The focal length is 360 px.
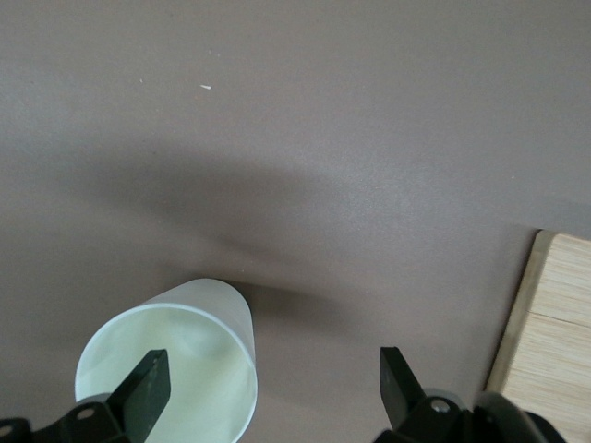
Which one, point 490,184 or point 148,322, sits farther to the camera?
point 490,184

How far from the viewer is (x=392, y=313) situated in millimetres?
228

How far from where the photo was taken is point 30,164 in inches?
8.49

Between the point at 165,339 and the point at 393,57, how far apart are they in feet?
0.724

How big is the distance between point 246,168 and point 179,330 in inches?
4.34

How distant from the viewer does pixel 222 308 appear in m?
0.162

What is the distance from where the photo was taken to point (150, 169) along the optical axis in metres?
0.218

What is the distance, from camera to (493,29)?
21.6 cm

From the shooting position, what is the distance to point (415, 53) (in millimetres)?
216

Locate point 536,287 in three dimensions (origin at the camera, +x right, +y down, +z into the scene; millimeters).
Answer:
(145, 39, 215)

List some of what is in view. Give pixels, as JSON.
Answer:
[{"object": "cup", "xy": [174, 363]}]

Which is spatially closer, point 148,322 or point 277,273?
point 148,322

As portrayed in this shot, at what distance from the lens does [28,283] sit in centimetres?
22.2

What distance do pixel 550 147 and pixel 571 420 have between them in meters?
0.172

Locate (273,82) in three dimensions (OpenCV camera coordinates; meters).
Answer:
(-0.014, -0.085, 0.215)

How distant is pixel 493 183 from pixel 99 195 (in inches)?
9.65

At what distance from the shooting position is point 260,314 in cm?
22.7
